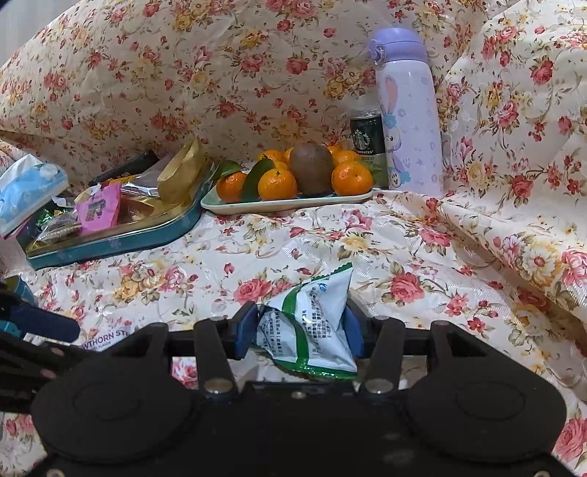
Distance to the point at 336,11 exceeds distance to the point at 328,312 by how much? 11.7 cm
what depth is the point at 399,190 at 27.3 cm
Okay, the point at 383,344 versus the point at 167,219: which one's closer to the camera? the point at 383,344
